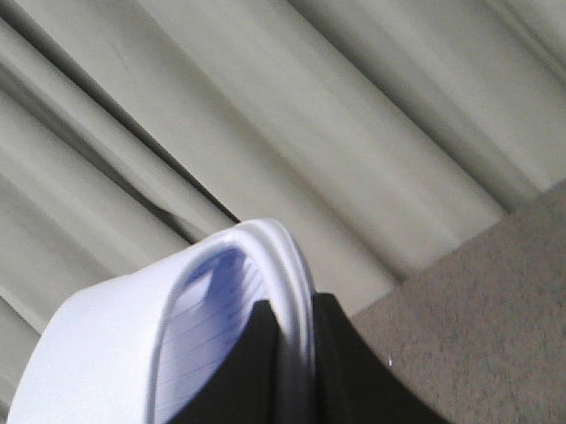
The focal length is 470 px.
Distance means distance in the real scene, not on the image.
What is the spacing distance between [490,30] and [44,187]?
628 mm

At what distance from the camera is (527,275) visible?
464 millimetres

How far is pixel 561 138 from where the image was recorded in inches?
20.74

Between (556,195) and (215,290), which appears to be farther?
(556,195)

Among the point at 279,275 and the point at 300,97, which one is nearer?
the point at 279,275

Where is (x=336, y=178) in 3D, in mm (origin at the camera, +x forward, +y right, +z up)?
(624, 71, 45)

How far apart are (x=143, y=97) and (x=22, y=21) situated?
194 mm

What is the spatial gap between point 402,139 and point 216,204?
10.62 inches

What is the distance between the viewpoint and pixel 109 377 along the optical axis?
0.469 feet

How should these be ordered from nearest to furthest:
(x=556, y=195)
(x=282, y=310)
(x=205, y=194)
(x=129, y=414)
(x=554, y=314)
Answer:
1. (x=282, y=310)
2. (x=129, y=414)
3. (x=554, y=314)
4. (x=556, y=195)
5. (x=205, y=194)

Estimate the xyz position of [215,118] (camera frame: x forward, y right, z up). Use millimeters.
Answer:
(614, -88, 120)

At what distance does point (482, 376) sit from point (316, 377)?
1.252 feet

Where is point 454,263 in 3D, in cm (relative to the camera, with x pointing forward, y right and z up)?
(57.9, 21.0, -6.3)

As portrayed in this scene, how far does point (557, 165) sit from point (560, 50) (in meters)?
0.126

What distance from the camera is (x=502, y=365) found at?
1.319 feet

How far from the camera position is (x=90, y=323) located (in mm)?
165

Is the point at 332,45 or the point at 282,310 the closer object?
the point at 282,310

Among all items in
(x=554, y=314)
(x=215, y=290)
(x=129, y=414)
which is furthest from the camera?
(x=554, y=314)

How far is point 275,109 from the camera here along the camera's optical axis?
606mm

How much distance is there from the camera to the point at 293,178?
63.3 cm

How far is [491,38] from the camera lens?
507 millimetres

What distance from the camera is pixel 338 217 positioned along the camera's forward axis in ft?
2.107

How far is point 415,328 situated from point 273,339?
48.5cm
